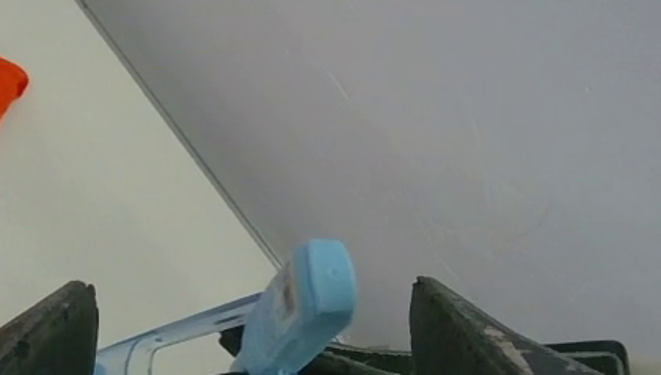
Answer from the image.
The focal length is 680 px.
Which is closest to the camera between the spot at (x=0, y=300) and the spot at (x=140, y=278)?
spot at (x=0, y=300)
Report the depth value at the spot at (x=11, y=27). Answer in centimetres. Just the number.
68.9
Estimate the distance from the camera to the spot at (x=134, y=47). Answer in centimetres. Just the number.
87.8
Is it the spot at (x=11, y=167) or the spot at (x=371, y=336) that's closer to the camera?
spot at (x=11, y=167)
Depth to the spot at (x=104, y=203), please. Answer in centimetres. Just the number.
64.6
